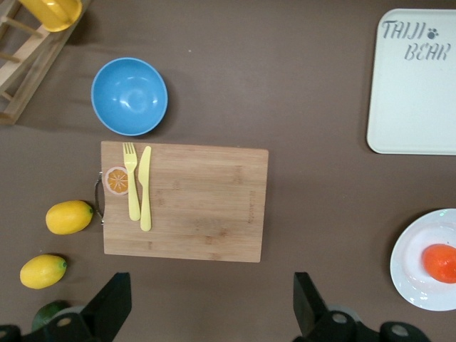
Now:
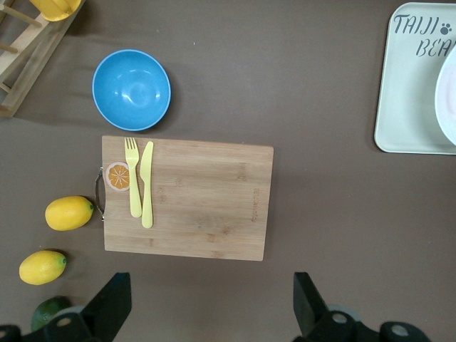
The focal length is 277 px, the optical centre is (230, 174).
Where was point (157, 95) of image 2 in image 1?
[155, 101]
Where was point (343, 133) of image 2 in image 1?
[336, 135]
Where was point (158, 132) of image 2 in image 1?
[156, 136]
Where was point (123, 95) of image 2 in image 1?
[121, 101]
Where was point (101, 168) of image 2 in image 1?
[100, 173]
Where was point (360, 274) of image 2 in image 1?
[357, 275]
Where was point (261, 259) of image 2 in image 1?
[258, 261]
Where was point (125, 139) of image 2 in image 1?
[124, 144]
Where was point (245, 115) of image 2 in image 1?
[240, 119]
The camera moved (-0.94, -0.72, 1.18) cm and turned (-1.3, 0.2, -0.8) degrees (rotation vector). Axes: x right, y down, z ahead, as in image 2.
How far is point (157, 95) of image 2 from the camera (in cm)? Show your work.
Match in image 1: (155, 101)
Lens distortion: small
Corrected for the turn = (155, 101) rotated by (1.3, -0.2, 0.8) degrees = (155, 93)
Parallax in x = 155 - 157 = -2 px, too small to triangulate
Depth: about 50.8 cm
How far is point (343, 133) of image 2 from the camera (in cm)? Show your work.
Match in image 1: (336, 135)
Lens distortion: small
Corrected for the turn = (336, 135) rotated by (1.3, -0.2, 0.8) degrees = (336, 130)
Parallax in x = 336 - 343 = -7 px, too small to triangulate
Depth: about 53.4 cm
